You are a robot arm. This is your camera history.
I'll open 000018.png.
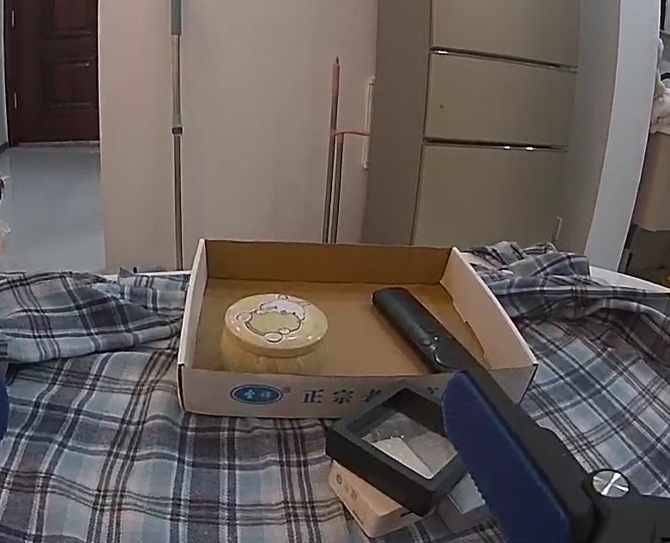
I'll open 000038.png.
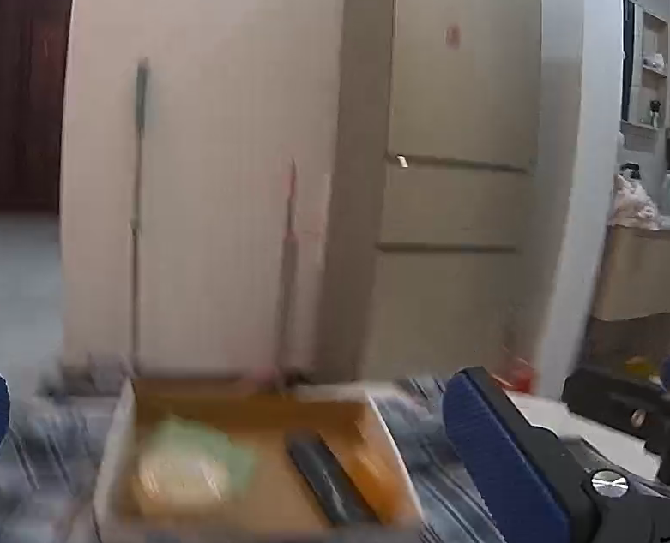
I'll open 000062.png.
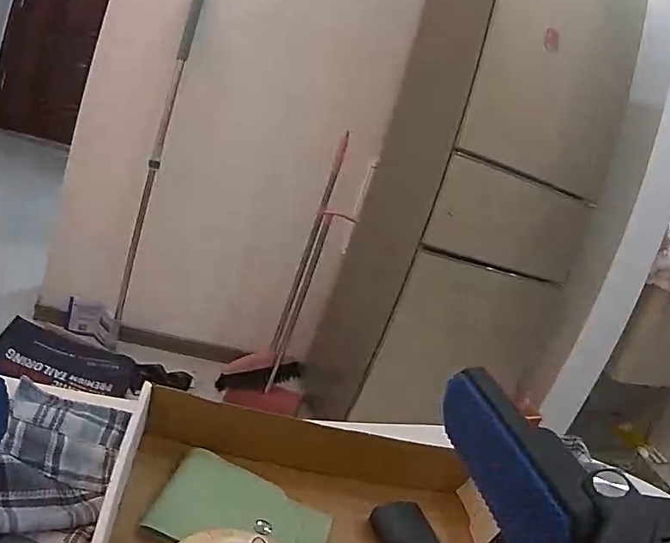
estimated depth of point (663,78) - 145 cm
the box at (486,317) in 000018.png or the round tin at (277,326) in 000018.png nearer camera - The round tin
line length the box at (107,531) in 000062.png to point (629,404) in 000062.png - 300 cm
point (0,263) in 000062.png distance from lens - 180 cm
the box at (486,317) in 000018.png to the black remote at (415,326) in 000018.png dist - 6 cm
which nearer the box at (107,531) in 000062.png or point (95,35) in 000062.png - The box at (107,531) in 000062.png
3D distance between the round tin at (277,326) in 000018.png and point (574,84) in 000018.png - 149 cm
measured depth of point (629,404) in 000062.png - 254 cm
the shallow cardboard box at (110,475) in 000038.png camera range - 35 cm
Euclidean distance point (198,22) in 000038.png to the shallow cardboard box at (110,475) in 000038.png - 160 cm
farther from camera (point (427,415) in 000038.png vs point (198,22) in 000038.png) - Point (198,22) in 000038.png
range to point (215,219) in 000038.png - 178 cm
